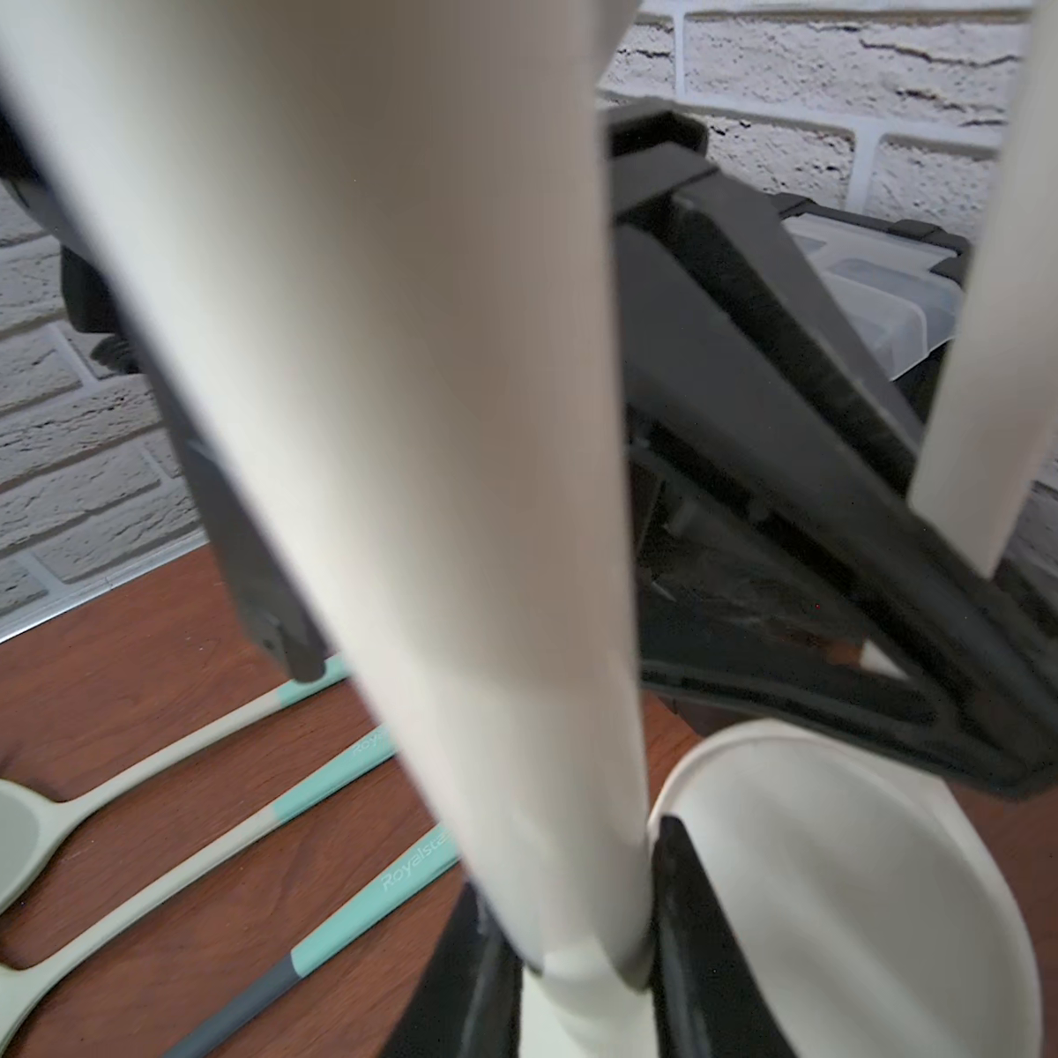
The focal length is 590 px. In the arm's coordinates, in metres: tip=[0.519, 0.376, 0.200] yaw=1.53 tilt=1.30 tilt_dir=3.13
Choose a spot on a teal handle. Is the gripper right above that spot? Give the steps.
Teal handle: pixel (425, 861)
Where the gripper would land: below the picture
Gap right in the picture: about -0.100 m
Gap up in the picture: about 0.066 m
Picture right, in the arm's axes = (cos(yaw), sin(yaw)) = (cos(1.53), sin(1.53)) = (0.041, 0.999)
Picture up, in the arm's axes = (-sin(yaw), cos(yaw)) = (-0.999, 0.041)
Move = gap right * picture right + gap up * picture up = -0.100 * (0.041, 0.999) + 0.066 * (-0.999, 0.041) = (-0.070, -0.097) m
Goal = tip + move = (0.519, 0.376) + (-0.070, -0.097) = (0.449, 0.279) m
Length of the move = sqrt((-0.070)^2 + (-0.097)^2) = 0.120 m
Lined up (within 0.02 m)? 0.120 >= 0.02, so no
